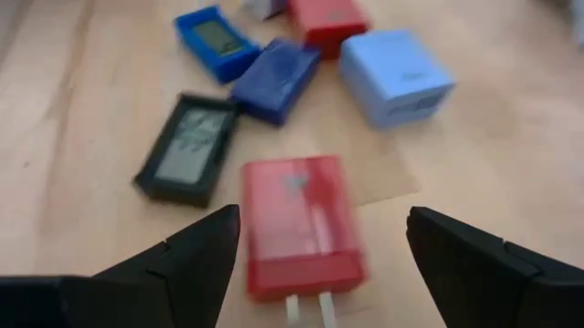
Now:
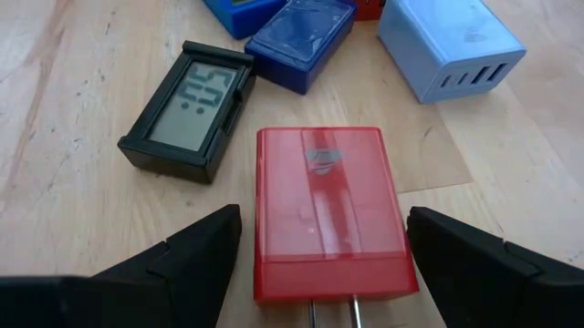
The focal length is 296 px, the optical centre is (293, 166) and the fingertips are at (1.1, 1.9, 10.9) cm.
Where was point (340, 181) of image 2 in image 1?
[309, 199]
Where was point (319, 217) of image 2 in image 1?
[294, 227]
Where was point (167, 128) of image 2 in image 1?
[169, 165]
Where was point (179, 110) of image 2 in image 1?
[178, 151]
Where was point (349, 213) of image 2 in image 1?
[317, 223]
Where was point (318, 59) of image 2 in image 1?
[289, 100]
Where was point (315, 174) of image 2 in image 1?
[289, 195]
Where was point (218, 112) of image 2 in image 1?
[210, 150]
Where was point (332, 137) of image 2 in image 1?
[301, 165]
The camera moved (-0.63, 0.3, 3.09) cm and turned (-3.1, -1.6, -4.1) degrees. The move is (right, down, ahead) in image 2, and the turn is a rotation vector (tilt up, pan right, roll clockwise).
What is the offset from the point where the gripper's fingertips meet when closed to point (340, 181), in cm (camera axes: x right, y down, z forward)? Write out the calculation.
Match in image 1: (309, 199)
Lens distortion: small
Without the rotation = (309, 199) rotated by (3.1, 1.6, 4.1) degrees = (315, 184)
Shift in x = 315 − 340 = -25 px
Pixels from centre = 315 − 293 = 22 px
Depth = (focal length × move right − pixels from centre × move ahead) / shift = (296 × (-0.63) − 22 × 3.09) / (-25) = (-186.48 − 67.98) / (-25) = -254.46 / (-25) = 10.2 cm
Right of the camera = (x − centre x) × depth / focal length = (340 − 293) × 10.2 / 296 = 1.6 cm
Down from the camera = (y − centre y) × depth / focal length = (181 − 166) × 10.2 / 296 = 0.5 cm
Offset = (right, down, depth) − fingertips = (1.6, 0.5, 10.2) − (1.1, 1.9, 10.9) = (0.5, -1.4, -0.7) cm
Would the fingertips close on that exact spot? maybe
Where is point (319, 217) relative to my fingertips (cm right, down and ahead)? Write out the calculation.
Match in image 1: (294, 227)
Lens distortion: small
Without the rotation = (294, 227) rotated by (3.1, 1.6, 4.1) degrees = (298, 211)
Shift in x = 298 − 319 = -21 px
Pixels from centre = 298 − 293 = 5 px
Depth = (focal length × move right − pixels from centre × move ahead) / shift = (296 × (-0.63) − 5 × 3.09) / (-21) = (-186.48 − 15.45) / (-21) = -201.93 / (-21) = 9.6 cm
Right of the camera = (x − centre x) × depth / focal length = (319 − 293) × 9.6 / 296 = 0.8 cm
Down from the camera = (y − centre y) × depth / focal length = (217 − 166) × 9.6 / 296 = 1.7 cm
Offset = (right, down, depth) − fingertips = (0.8, 1.7, 9.6) − (1.1, 1.9, 10.9) = (-0.3, -0.2, -1.3) cm
Would the fingertips close on that exact spot? yes
